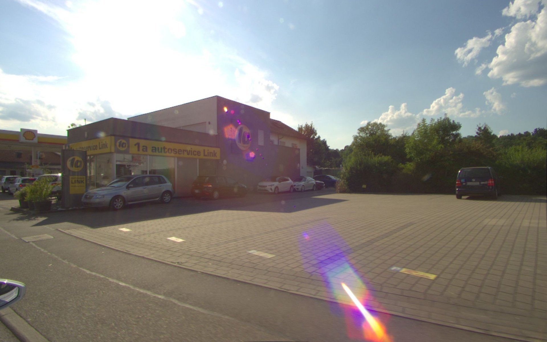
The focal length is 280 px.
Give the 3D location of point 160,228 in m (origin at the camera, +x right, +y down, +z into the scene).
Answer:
(-3.16, 1.41, 7.81)

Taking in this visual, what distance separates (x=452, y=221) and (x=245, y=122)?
57.1ft

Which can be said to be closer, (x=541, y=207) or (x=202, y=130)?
(x=541, y=207)

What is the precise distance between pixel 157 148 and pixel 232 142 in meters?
6.34

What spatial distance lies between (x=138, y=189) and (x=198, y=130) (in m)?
9.27

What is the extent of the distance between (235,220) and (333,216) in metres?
3.25

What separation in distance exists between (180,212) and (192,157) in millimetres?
7347

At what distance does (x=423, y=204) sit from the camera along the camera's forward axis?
12.9 metres

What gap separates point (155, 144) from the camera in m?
16.1

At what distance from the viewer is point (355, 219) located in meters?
8.53

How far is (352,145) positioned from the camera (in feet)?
101

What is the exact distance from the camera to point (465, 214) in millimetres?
9216

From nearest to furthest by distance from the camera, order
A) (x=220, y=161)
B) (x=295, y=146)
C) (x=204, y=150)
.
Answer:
(x=204, y=150) → (x=220, y=161) → (x=295, y=146)

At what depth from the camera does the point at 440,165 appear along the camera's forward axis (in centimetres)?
1944

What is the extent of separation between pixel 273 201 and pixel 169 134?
747 cm

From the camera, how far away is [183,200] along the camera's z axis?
16776 millimetres

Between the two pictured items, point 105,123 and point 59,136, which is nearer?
point 105,123

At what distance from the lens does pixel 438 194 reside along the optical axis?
62.9ft

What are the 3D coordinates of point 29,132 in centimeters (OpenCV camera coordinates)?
(-2259, -386, 2584)

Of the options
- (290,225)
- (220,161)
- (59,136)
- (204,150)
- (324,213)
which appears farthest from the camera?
(59,136)

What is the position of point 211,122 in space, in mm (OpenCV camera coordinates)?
(-4591, -3762, 20575)

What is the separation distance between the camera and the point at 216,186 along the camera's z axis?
17.1m

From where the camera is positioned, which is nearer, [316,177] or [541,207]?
[541,207]
